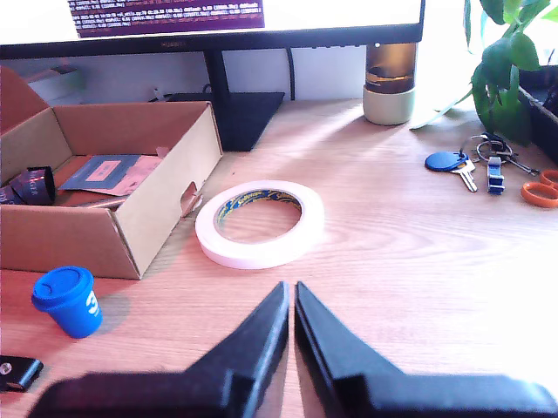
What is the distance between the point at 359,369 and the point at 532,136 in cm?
43.5

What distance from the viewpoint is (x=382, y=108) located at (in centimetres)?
48.2

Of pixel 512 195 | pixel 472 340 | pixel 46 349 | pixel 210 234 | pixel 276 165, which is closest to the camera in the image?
pixel 472 340

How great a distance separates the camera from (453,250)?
0.302m

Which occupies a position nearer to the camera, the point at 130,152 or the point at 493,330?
the point at 493,330

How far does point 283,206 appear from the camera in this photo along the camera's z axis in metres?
0.371

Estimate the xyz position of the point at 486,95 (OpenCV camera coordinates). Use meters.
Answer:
(0.219, -0.123, 0.431)

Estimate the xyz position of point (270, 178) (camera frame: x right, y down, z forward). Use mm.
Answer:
(-14, -31, 416)

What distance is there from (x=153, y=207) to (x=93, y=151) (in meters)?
0.226

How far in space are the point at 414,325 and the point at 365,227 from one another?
4.04 inches

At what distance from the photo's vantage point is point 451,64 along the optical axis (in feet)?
1.827

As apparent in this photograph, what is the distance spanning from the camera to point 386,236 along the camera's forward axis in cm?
32.3

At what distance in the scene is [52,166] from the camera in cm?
47.5

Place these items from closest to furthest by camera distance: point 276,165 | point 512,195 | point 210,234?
point 210,234
point 512,195
point 276,165

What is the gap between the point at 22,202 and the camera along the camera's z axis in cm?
39.5

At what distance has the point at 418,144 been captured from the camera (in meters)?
0.446

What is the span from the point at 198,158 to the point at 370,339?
247 mm

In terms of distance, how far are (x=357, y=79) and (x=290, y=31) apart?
0.600ft

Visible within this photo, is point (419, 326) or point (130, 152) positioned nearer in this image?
point (419, 326)

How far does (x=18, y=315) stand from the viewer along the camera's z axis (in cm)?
29.3

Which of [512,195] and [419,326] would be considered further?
[512,195]

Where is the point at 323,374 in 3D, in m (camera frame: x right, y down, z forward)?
(0.008, 0.034, 0.080)

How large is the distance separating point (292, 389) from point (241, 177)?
24.8 cm
